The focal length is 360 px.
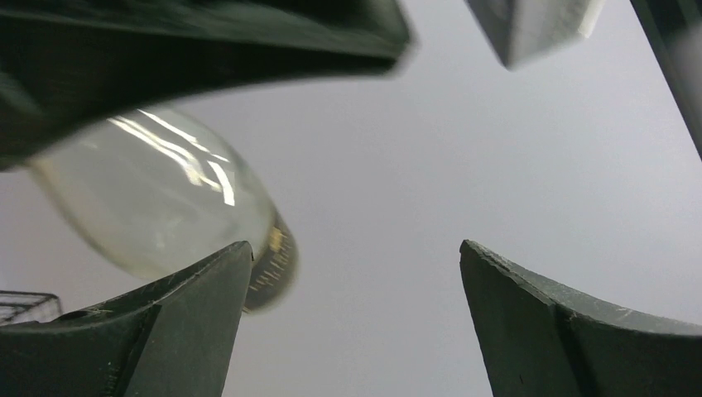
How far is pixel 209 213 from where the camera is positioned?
0.574 ft

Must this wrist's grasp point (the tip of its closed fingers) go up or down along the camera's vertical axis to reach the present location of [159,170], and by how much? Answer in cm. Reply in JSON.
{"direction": "up", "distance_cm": 4.0}

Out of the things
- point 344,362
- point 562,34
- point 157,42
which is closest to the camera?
point 157,42

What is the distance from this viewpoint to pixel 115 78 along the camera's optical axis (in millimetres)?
77

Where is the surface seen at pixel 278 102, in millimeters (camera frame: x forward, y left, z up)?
(542, 119, 152)

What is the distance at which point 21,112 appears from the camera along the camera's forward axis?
0.084m

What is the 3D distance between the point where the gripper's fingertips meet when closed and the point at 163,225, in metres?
0.085

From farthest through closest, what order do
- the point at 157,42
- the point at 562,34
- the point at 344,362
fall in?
the point at 344,362
the point at 562,34
the point at 157,42

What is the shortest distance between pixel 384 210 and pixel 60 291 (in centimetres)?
52.3

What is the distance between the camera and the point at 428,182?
537mm

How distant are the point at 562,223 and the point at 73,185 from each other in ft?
1.895

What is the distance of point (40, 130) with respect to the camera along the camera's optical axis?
0.296 feet

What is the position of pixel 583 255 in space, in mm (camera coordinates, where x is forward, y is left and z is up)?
(532, -337, -79)

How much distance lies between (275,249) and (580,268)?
49.3cm

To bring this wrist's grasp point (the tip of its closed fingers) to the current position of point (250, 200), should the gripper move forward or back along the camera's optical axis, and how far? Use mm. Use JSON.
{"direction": "forward", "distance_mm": 54}

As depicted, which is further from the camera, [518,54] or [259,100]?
[259,100]

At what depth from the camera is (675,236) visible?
541 millimetres

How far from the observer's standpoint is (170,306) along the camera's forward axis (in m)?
0.083

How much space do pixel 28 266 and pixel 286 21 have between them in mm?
709

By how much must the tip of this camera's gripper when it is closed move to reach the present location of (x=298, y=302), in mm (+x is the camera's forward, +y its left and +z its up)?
(362, 82, -114)

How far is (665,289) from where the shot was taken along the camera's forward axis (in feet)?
1.754

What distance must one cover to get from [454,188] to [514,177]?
0.308ft

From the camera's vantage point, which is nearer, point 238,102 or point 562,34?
point 562,34

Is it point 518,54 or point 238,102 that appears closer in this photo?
point 518,54

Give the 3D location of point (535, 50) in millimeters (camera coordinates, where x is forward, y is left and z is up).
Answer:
(101, -50, 44)

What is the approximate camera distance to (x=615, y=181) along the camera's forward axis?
1.773 feet

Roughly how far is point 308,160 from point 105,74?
45.7 centimetres
